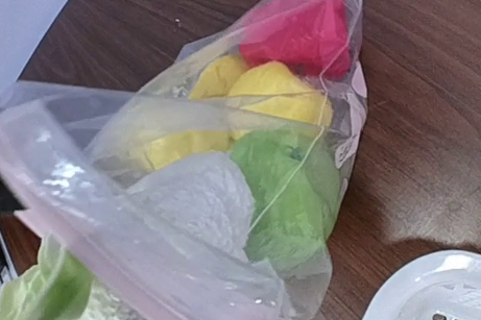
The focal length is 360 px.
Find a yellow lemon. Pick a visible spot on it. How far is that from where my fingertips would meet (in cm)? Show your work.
Where the fingertips would meet: at (215, 315), depth ≈ 9.2 cm
Yellow lemon: at (295, 101), depth ≈ 24.0 cm
Ahead = object depth − fingertip depth = 24.0 − 9.2 = 14.8 cm
Right of the fingertips ≈ 5.8 cm
Down from the fingertips ≈ -7.1 cm
Straight-line distance = √(ahead² + right² + down²) = √(14.8² + 5.8² + (-7.1)²) = 17.4 cm
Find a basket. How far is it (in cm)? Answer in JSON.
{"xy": [456, 315], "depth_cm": 17.8}
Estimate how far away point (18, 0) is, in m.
0.53
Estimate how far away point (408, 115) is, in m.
0.24
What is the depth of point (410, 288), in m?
0.13
